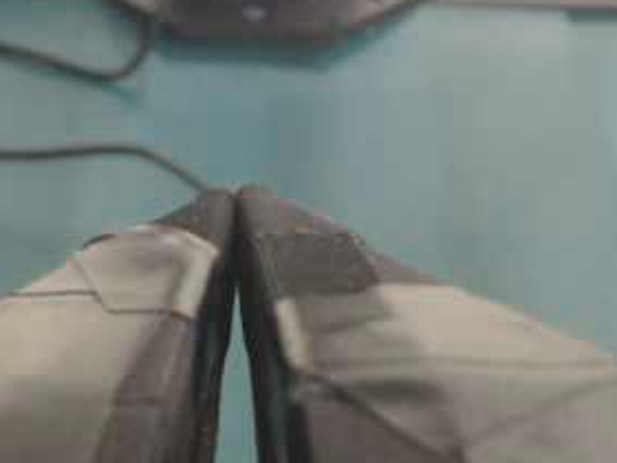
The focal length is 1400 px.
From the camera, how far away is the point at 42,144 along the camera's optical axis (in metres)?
0.653

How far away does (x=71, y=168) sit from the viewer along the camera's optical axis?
2.107ft

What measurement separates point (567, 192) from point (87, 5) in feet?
0.882

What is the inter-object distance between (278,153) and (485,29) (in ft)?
0.537

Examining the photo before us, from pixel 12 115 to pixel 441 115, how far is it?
0.691 ft

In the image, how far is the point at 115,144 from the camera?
653mm

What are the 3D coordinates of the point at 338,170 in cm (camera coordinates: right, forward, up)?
(1.4, 66.0, 2.8)

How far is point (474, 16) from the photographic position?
2.542 ft

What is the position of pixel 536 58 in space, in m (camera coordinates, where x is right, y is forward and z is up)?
(0.121, 0.744, 0.092)

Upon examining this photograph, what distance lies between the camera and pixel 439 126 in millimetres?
691

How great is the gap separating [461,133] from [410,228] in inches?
3.10

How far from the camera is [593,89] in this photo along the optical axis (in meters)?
0.728

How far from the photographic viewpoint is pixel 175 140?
0.669 metres

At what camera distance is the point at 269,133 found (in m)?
0.677

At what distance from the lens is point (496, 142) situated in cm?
68.4

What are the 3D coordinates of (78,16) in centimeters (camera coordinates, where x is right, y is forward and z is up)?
(-12.1, 72.7, 11.2)
